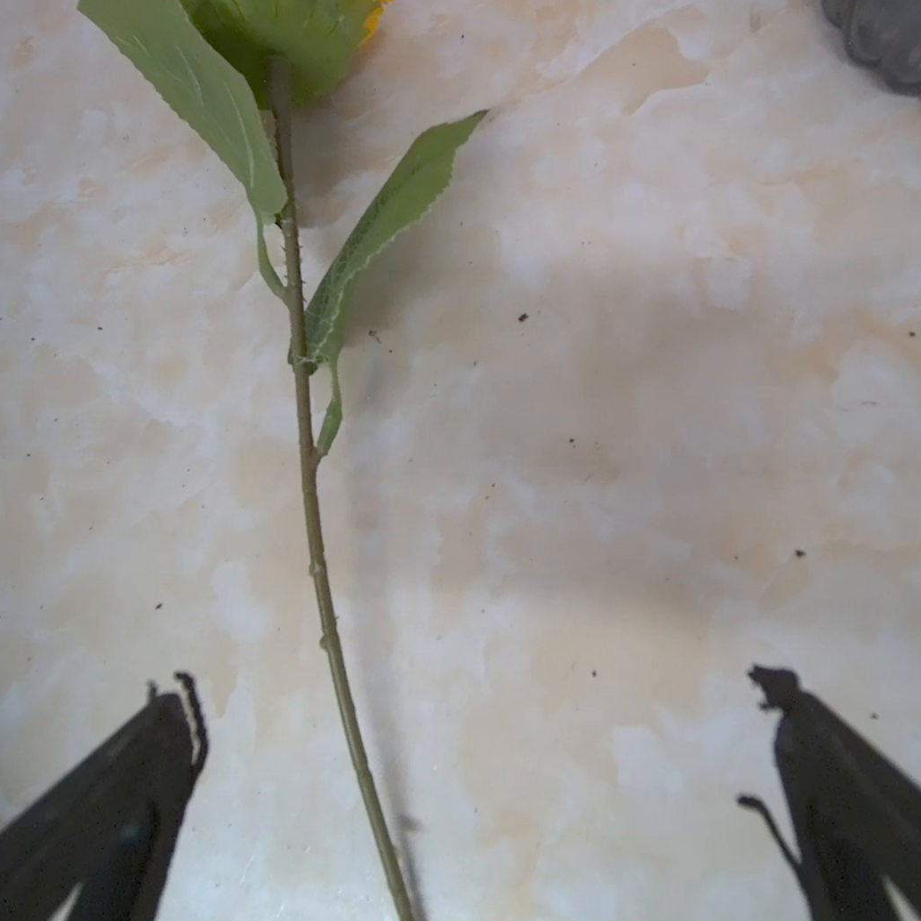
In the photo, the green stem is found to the left of the gripper.
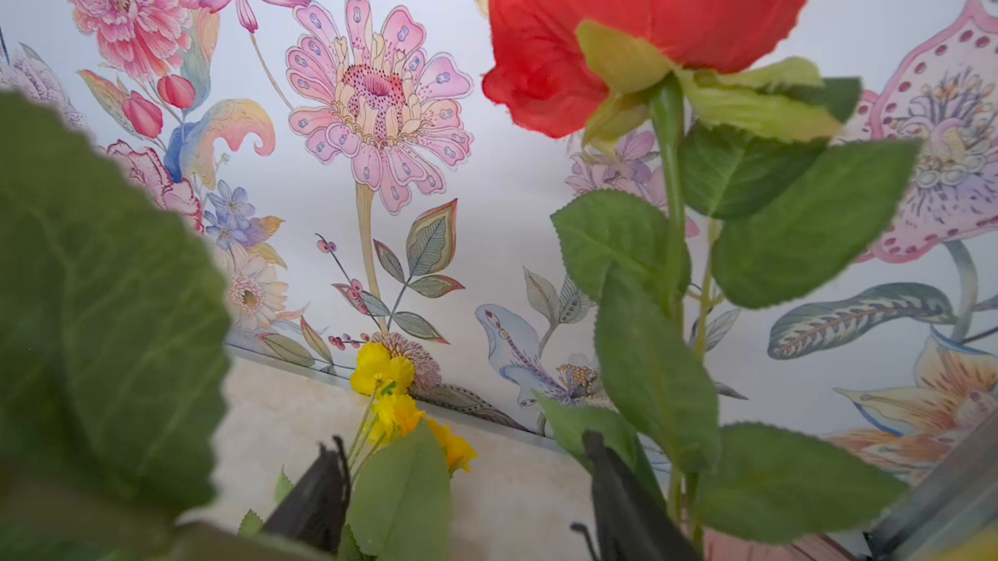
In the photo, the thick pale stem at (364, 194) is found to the left of the gripper.
